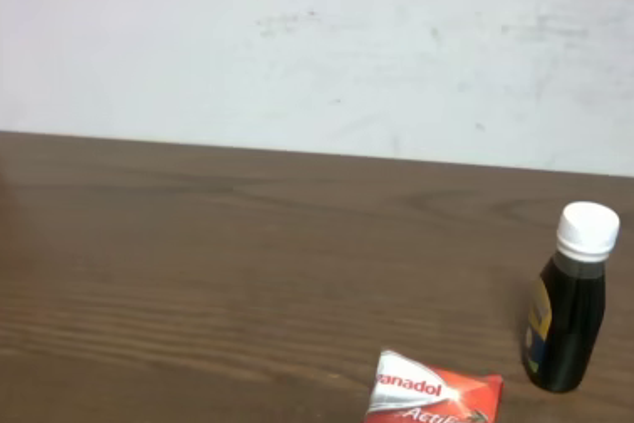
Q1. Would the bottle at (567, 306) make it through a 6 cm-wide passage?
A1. Yep

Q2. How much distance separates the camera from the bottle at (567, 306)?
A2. About 0.290 m.

